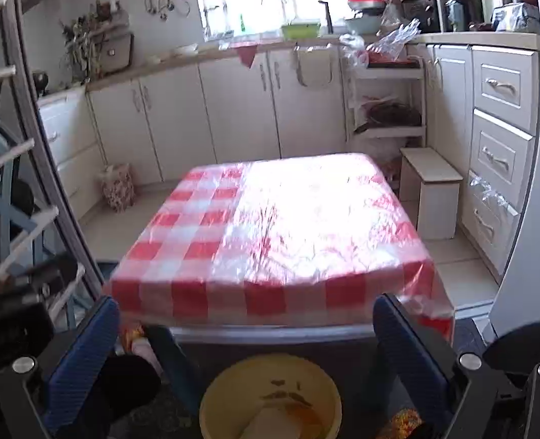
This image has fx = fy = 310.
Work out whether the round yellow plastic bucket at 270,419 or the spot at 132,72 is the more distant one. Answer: spot at 132,72
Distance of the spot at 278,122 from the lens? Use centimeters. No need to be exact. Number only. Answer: 160
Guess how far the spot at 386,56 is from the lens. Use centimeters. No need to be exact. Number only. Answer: 122
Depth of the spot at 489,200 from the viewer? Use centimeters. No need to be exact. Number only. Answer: 82
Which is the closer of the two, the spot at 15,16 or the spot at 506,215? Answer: spot at 15,16
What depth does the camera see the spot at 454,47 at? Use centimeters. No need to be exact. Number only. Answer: 86
